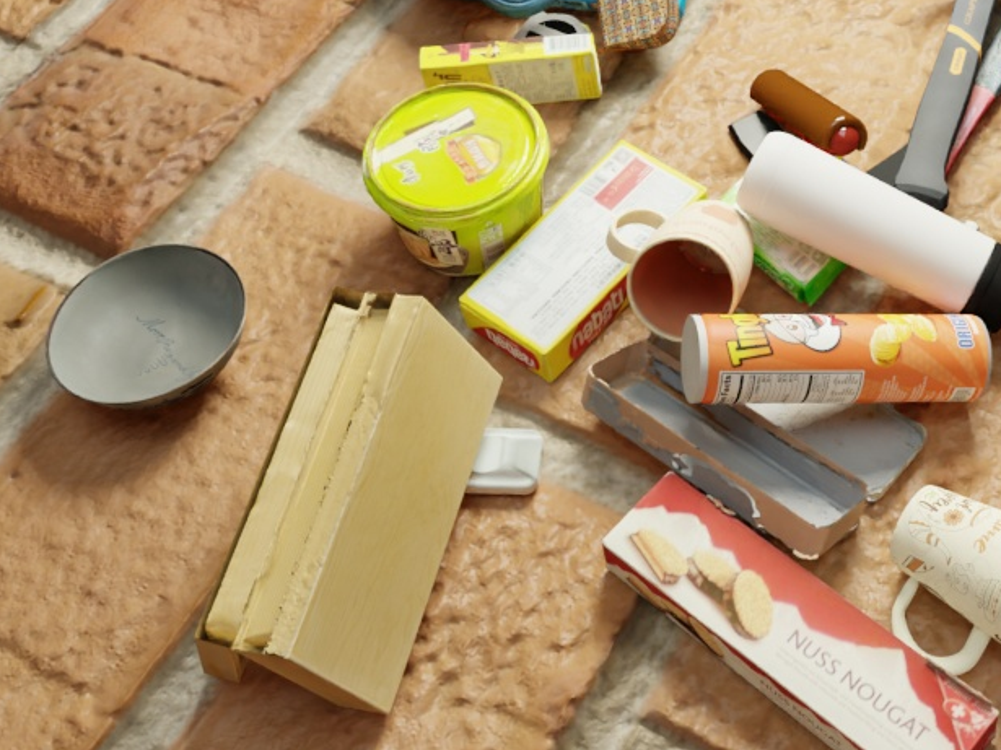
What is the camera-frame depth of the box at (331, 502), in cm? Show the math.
Opposite edges: (423, 297), (290, 681)
Physical span parallel to the image plane ≈ 27.0 cm
Span in pixels = √((423 - 290)² + (681 - 297)²) = 406 px
Focal length ≈ 1490 px
Depth = focal length · physical span / span in pixels = 1490 · 27.0 / 406 = 99.1 cm
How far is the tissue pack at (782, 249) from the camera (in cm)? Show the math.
Opposite edges: (721, 197), (834, 281)
Physical span parallel to the image plane ≈ 11.1 cm
Span in pixels = √((834 - 721)² + (281 - 197)²) = 141 px
Depth = focal length · physical span / span in pixels = 1490 · 11.1 / 141 = 117.3 cm
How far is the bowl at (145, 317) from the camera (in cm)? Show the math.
Opposite edges: (49, 326), (244, 326)
Physical span parallel to the image plane ≈ 14.9 cm
Span in pixels = 244 - 49 = 195 px
Depth = focal length · physical span / span in pixels = 1490 · 14.9 / 195 = 113.9 cm
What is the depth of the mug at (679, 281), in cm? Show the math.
Opposite edges: (608, 247), (753, 247)
Physical span parallel to the image plane ≈ 10.8 cm
Span in pixels = 753 - 608 = 145 px
Depth = focal length · physical span / span in pixels = 1490 · 10.8 / 145 = 111.0 cm
